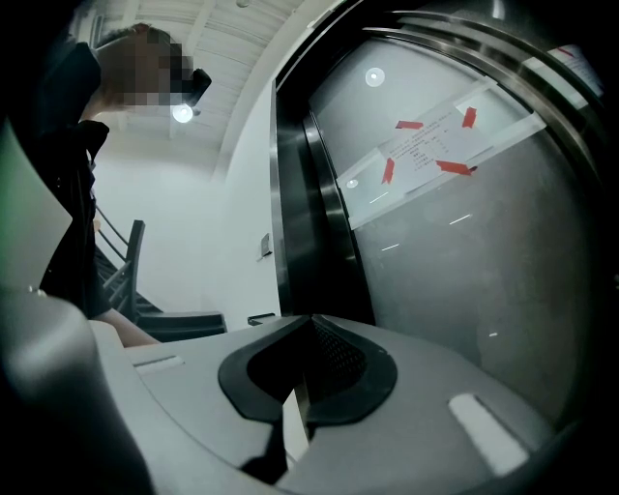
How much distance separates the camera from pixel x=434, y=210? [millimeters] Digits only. 308
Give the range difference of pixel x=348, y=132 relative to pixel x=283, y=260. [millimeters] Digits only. 117
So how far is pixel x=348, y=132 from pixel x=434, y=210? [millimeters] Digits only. 495
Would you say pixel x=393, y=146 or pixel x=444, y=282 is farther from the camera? pixel x=393, y=146
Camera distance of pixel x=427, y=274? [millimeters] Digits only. 315
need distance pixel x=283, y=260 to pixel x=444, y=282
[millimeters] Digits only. 438
